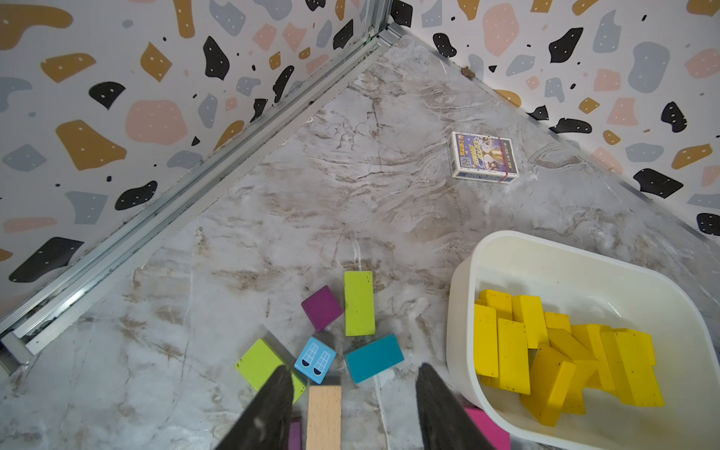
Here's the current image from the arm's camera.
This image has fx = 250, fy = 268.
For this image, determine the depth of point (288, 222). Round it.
28 cm.
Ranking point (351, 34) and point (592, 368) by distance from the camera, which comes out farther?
Point (351, 34).
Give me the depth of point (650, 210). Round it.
37 cm.
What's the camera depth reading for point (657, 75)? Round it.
31 cm.
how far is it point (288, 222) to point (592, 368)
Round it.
32 cm.
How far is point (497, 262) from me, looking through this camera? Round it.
29 cm.
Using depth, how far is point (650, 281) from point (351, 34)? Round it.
51 cm.
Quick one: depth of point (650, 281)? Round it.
26 cm.
